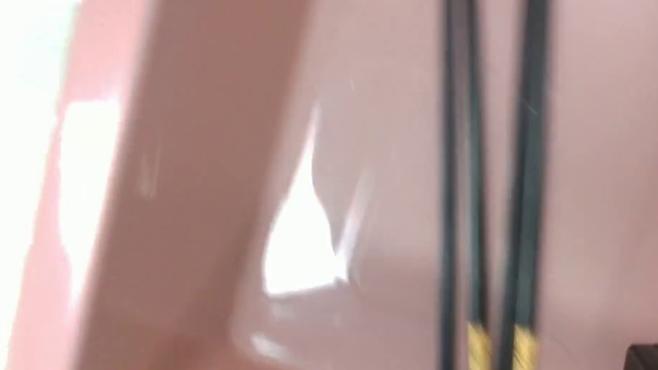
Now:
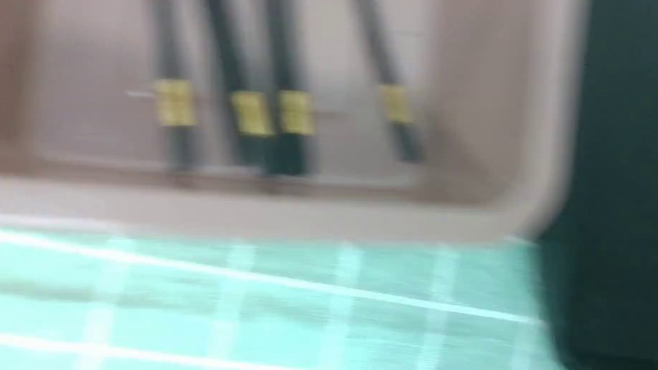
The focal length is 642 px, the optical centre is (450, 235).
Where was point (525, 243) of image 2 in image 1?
out of view
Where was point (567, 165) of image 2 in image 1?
out of view
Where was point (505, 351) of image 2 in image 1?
out of view
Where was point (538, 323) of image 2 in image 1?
out of view
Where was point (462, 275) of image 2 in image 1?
out of view
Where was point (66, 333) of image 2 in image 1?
out of view
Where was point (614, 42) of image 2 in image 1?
out of view
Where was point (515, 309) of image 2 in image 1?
out of view
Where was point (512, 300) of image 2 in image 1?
out of view
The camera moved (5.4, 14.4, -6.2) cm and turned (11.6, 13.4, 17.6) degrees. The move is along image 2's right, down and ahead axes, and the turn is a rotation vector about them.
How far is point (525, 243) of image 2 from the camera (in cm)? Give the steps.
Match in image 1: out of view, so can't triangulate
Depth by eye: about 33.7 cm
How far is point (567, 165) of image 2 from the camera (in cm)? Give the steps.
Match in image 1: out of view, so can't triangulate
Depth by eye: about 34.3 cm
